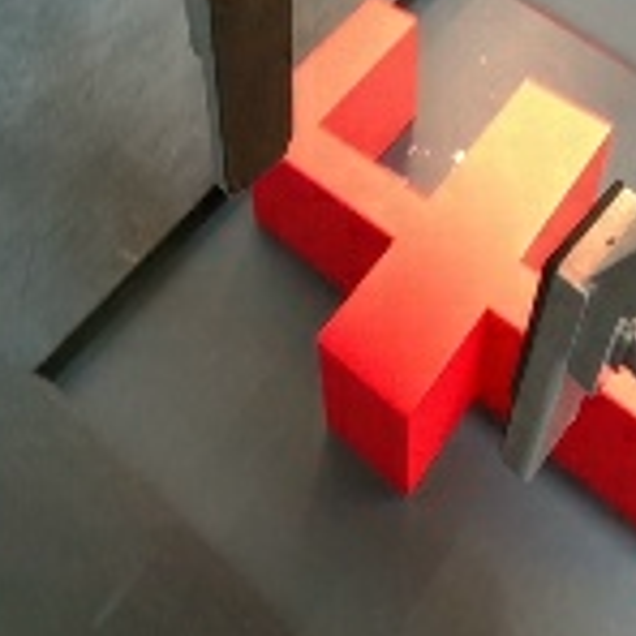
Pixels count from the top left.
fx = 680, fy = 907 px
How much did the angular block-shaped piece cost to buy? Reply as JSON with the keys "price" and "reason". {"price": null, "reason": "The photo can't show what the piece cost."}
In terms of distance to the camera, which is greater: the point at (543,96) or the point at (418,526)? point at (543,96)
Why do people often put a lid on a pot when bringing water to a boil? A lid keeps heat and steam in, so the water boils sooner.
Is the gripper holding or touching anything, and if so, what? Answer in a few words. Apparently the red block piece.
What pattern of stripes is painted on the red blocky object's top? The red blocky object has no stripes; its top is plain.
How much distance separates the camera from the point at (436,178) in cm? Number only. 24.4
